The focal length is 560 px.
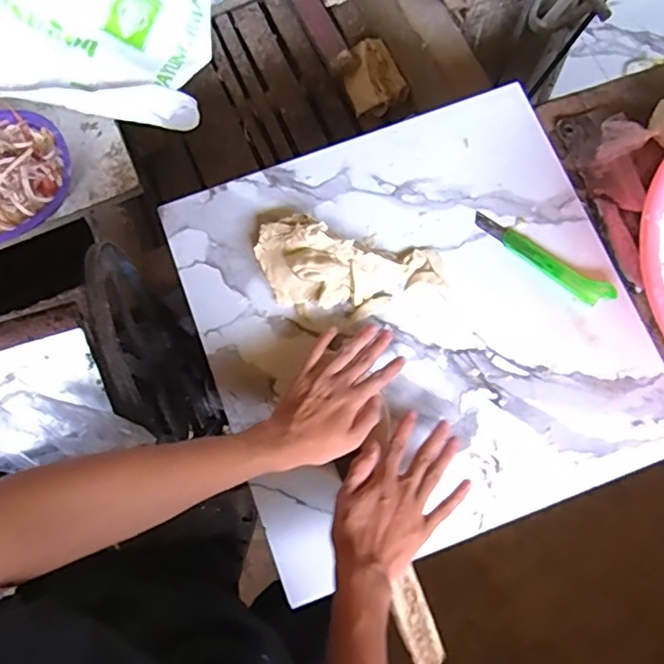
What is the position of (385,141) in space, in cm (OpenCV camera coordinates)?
(6.9, -24.2, 71.2)

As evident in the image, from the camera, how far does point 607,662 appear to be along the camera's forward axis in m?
1.453

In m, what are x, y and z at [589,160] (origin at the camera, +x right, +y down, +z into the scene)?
(0.332, -0.220, 0.719)

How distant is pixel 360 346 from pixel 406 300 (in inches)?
3.63

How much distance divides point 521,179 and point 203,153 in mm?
696

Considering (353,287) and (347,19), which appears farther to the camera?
(347,19)

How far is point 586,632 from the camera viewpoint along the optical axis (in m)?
1.462

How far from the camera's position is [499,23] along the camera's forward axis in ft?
3.456

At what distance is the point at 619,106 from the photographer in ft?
2.468

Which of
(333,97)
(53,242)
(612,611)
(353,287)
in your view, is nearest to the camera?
(353,287)

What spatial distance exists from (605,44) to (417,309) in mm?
1523

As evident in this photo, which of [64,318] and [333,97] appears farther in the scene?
[333,97]

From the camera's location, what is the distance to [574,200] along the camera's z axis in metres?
0.697

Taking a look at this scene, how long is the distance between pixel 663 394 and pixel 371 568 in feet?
1.304

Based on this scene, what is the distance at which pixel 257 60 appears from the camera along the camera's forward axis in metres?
1.191

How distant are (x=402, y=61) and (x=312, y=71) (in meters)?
0.186

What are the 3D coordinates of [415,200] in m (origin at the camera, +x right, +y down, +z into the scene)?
(0.104, -0.165, 0.701)

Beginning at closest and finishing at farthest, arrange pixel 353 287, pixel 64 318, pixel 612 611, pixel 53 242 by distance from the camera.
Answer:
pixel 64 318
pixel 353 287
pixel 53 242
pixel 612 611

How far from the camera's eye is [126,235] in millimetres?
943

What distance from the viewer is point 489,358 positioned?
65.4 cm

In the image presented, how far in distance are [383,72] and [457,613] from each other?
50.89 inches

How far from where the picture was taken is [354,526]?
53.2 centimetres

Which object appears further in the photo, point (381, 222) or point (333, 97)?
point (333, 97)
